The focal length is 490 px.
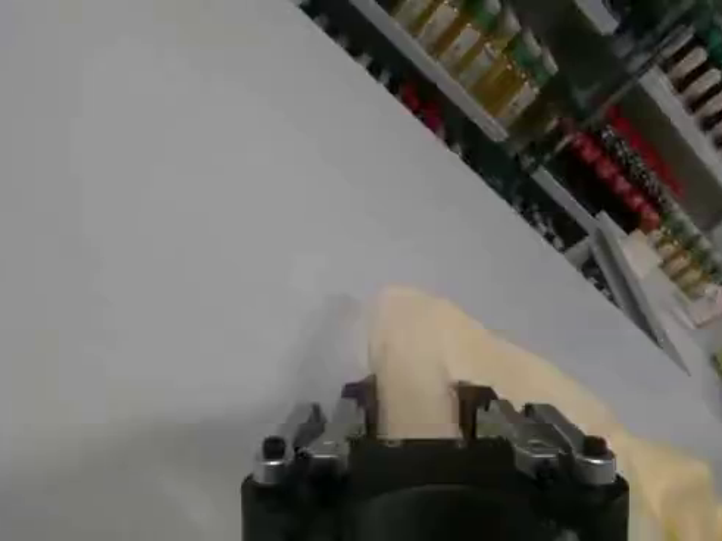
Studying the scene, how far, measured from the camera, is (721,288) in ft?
3.826

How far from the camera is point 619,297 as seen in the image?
1017 millimetres

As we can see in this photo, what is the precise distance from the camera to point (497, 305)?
0.396m

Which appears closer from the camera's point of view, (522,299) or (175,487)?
(175,487)

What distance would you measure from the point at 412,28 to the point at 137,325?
3.933 ft

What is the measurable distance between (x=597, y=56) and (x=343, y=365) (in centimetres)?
124.9

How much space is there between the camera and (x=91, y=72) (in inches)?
9.35

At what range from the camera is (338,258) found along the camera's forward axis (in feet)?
0.931

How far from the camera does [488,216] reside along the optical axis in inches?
20.53

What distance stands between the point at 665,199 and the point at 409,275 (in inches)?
54.80

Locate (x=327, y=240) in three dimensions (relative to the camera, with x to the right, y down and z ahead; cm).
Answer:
(-1.9, -1.7, 28.6)

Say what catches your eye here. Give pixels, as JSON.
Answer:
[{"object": "yellow cloth", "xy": [418, 368]}]

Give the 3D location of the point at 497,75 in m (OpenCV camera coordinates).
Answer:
(0.352, -0.501, 1.232)

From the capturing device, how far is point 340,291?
26.4cm

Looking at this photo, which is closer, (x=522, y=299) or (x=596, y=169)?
(x=522, y=299)

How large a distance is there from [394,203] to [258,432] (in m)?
0.238

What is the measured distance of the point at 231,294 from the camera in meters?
0.211

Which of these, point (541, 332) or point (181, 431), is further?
point (541, 332)
